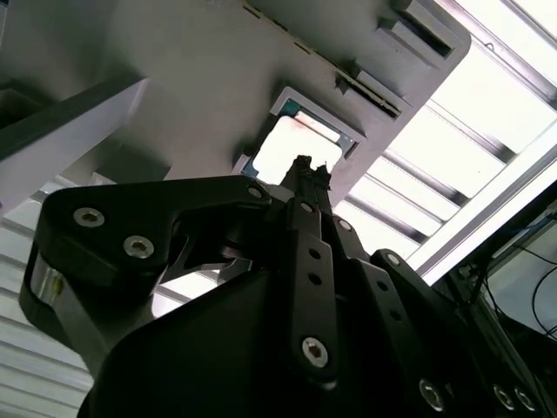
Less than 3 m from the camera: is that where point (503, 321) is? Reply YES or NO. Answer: YES
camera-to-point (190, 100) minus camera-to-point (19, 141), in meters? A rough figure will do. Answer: 0.09 m
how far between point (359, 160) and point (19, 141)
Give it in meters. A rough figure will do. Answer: 0.17 m
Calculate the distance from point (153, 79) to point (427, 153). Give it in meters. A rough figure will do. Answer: 0.18 m
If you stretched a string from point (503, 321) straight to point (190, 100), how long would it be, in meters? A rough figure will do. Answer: 1.63 m
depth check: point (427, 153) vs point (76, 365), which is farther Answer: Point (76, 365)
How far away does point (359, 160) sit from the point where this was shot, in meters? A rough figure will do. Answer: 0.22 m
